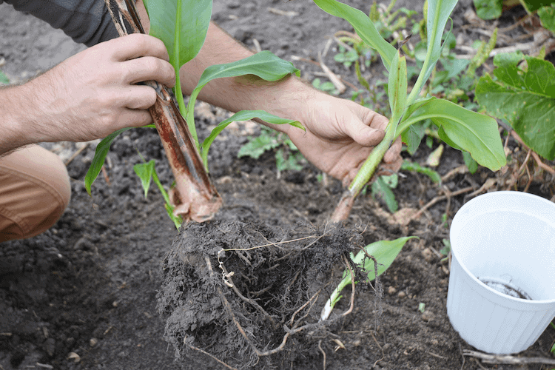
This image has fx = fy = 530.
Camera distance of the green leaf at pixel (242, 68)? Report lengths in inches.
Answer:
~18.1 in.
